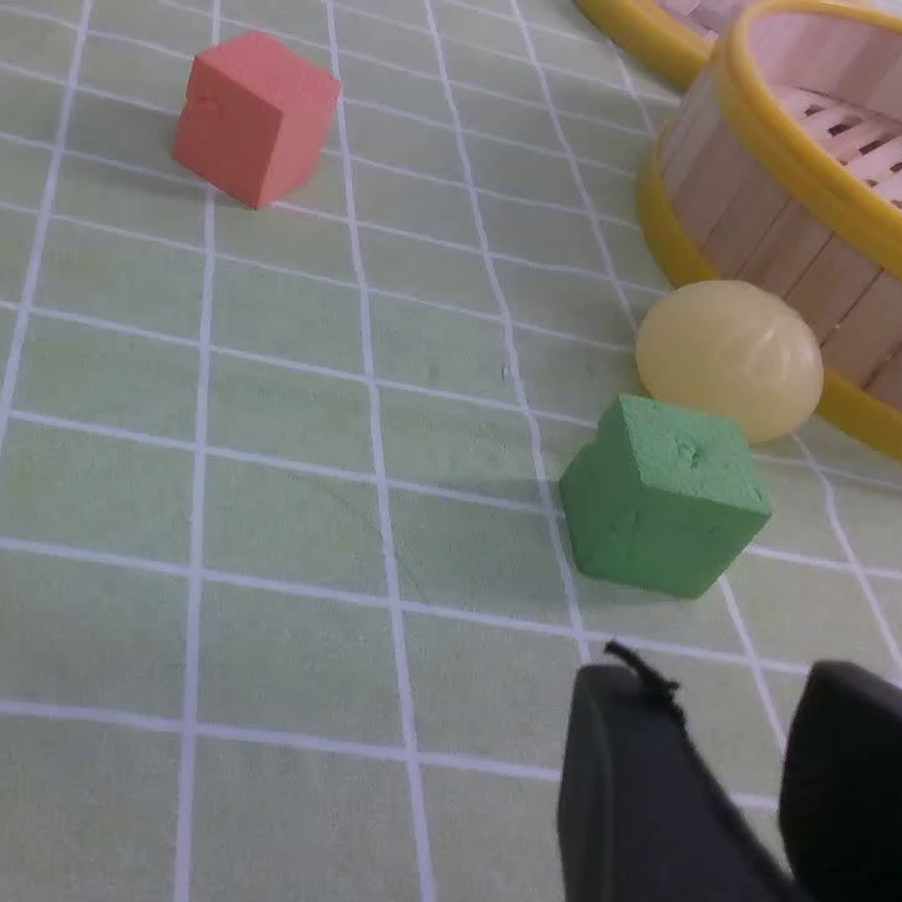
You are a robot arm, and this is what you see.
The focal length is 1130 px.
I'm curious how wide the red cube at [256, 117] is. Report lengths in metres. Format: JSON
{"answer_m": 0.05}
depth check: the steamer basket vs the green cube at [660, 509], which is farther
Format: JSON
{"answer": "steamer basket"}
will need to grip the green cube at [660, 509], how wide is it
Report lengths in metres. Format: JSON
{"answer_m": 0.05}
